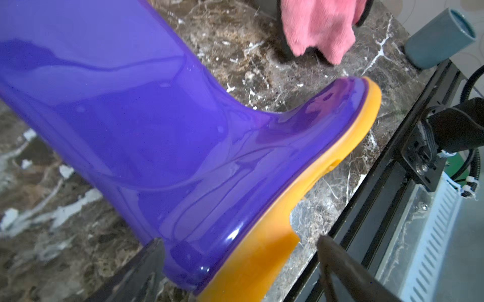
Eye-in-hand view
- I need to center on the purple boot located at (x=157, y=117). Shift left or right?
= left
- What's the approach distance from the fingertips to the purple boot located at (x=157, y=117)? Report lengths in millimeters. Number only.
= 85
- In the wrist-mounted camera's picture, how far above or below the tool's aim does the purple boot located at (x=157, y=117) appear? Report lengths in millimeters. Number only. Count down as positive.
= -44
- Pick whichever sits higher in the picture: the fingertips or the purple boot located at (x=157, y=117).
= the purple boot located at (x=157, y=117)
